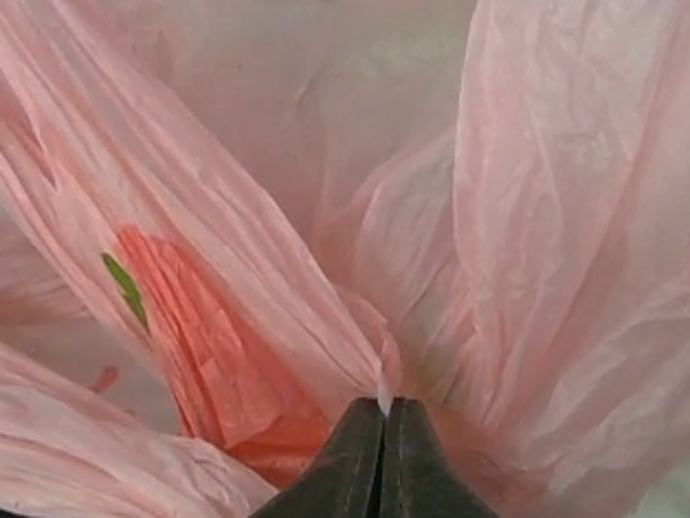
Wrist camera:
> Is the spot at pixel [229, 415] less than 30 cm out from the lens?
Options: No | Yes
Yes
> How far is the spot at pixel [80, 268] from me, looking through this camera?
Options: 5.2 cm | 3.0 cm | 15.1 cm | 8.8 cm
15.1 cm
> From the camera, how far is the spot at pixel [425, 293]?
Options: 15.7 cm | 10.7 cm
15.7 cm
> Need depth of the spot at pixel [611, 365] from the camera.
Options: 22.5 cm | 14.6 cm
14.6 cm
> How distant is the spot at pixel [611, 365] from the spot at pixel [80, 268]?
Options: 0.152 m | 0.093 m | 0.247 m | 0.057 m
0.093 m
